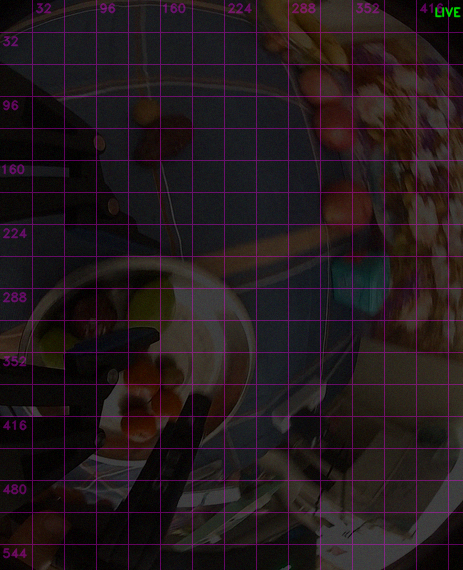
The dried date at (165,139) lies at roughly 14.0 centimeters from the camera.
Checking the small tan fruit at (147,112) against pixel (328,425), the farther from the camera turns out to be pixel (328,425).
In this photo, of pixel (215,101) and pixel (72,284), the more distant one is pixel (215,101).
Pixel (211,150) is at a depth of 18.2 centimeters.
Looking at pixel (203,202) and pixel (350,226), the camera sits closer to pixel (203,202).
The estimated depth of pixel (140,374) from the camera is 17.0 centimeters.
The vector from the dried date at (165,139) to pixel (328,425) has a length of 41.7 centimeters.
